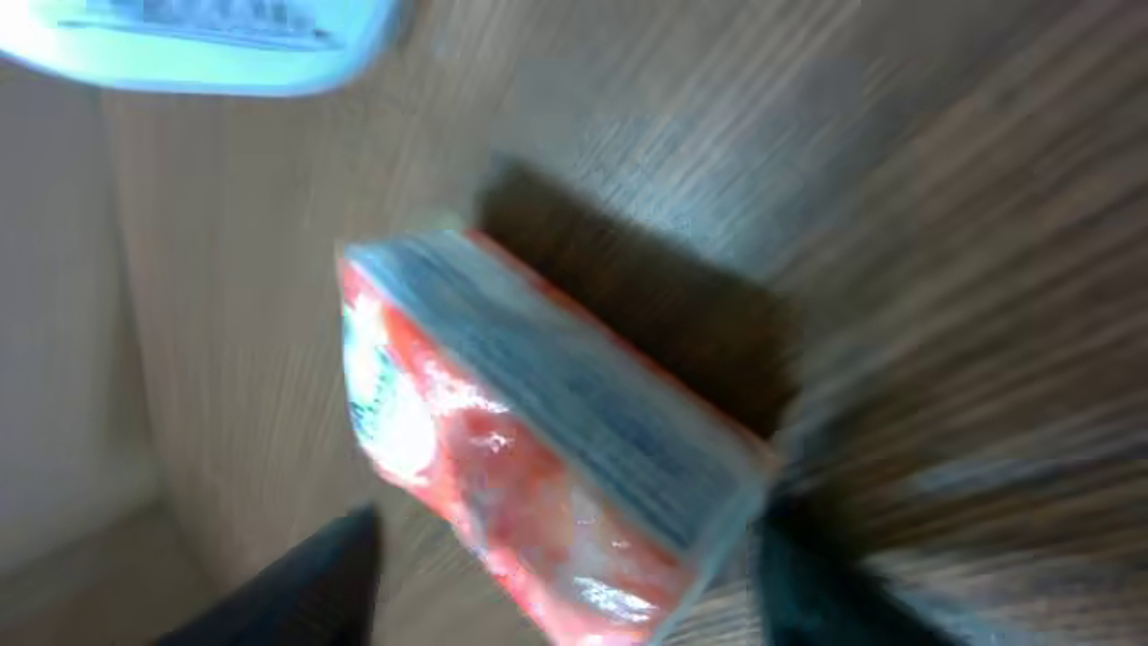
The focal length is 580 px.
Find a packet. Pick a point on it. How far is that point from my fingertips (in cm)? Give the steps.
Where the fingertips would meet: pixel (567, 534), depth ≈ 9.5 cm
Packet: pixel (592, 478), depth ≈ 7.5 cm
Forward = object depth − fingertip depth = 7.5 − 9.5 = -2.0 cm
Right of the fingertips ≈ 0.3 cm
Down from the fingertips ≈ -1.4 cm
Distance = √(forward² + right² + down²) = √((-2.0)² + 0.3² + (-1.4)²) = 2.5 cm
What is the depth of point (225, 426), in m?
0.321
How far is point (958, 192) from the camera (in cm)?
6.3
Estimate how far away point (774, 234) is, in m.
0.079
